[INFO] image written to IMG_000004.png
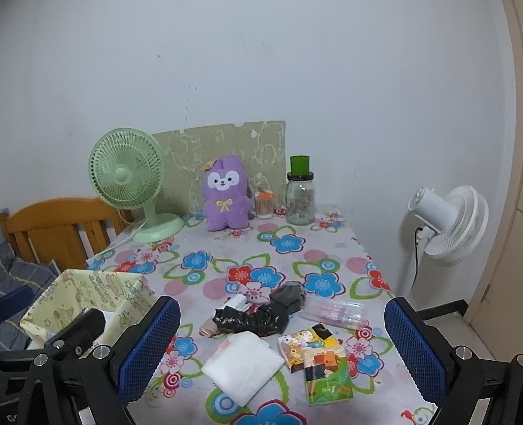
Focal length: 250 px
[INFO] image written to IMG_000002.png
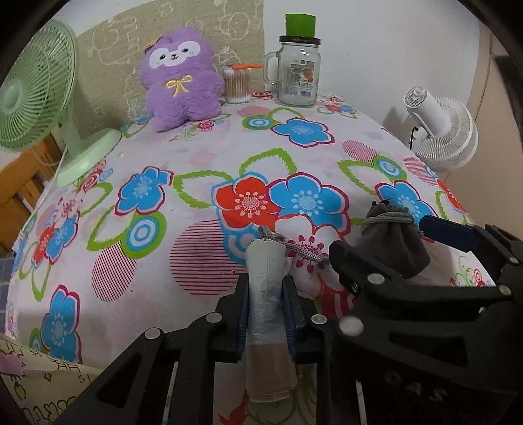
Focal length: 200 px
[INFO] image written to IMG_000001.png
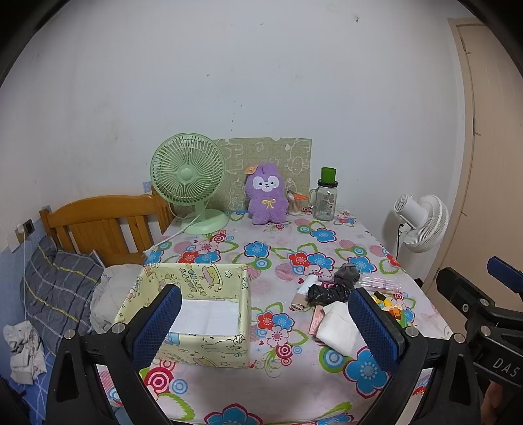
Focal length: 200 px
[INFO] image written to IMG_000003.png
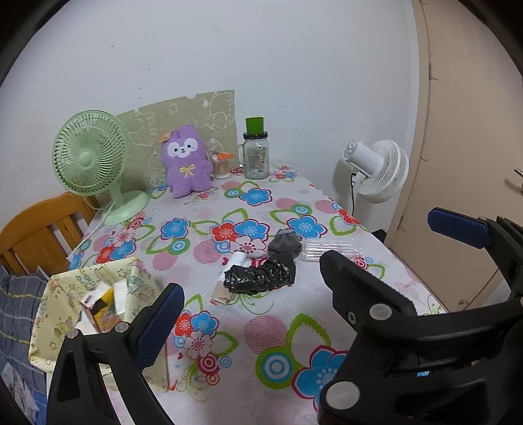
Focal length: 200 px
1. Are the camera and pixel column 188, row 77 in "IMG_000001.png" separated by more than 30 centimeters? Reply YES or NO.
YES
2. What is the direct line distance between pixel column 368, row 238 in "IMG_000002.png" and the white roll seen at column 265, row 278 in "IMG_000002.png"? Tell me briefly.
Looks like 7.2 centimeters.
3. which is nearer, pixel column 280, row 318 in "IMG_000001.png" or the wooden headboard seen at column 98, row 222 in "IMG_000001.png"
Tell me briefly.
I'd say pixel column 280, row 318 in "IMG_000001.png".
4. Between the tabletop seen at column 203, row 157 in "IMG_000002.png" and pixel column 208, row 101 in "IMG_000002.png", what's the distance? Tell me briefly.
roughly 13.7 centimeters
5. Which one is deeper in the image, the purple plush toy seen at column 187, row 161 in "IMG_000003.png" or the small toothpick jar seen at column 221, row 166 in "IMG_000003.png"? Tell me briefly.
The small toothpick jar is further away.
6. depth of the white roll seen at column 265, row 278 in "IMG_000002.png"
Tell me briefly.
Roughly 11.0 centimeters from the viewpoint.
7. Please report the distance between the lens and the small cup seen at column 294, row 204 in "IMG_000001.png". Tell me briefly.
Looks like 74.5 centimeters.
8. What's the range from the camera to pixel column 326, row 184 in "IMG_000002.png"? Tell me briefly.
Approximately 18.8 centimeters.
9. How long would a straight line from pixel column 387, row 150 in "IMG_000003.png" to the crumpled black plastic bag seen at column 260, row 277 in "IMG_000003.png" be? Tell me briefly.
It's about 75.3 centimeters.
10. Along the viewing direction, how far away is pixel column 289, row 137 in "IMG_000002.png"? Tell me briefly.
The camera is 24.5 centimeters from pixel column 289, row 137 in "IMG_000002.png".
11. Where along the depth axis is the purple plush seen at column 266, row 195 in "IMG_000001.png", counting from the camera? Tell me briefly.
The depth is 67.9 centimeters.
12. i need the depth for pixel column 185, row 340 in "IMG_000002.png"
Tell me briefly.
Maybe 5.9 centimeters.
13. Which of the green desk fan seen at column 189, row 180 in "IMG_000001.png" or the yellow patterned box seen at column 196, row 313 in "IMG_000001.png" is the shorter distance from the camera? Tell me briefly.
Closer: the yellow patterned box
